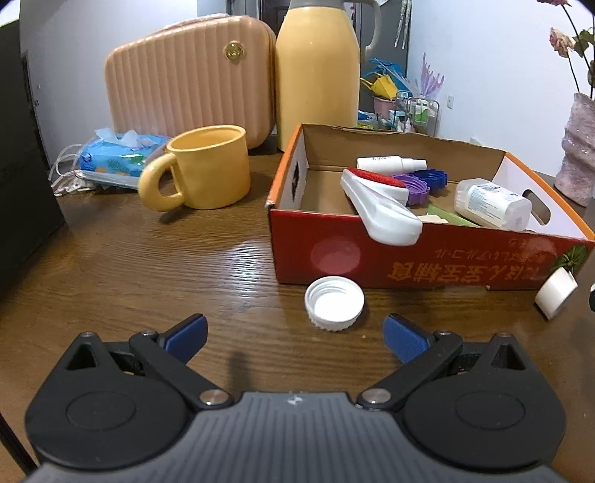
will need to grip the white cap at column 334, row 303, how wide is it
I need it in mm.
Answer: I'd estimate 42mm.
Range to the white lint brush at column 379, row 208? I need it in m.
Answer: The depth is 0.124m.
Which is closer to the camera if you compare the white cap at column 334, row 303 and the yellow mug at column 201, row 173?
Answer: The white cap is closest.
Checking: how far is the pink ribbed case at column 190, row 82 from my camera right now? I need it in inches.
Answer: Somewhere near 13.9in.
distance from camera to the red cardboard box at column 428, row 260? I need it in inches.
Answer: 7.3in, roughly.
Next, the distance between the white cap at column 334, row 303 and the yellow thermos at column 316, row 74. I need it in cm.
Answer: Just about 33.1cm.
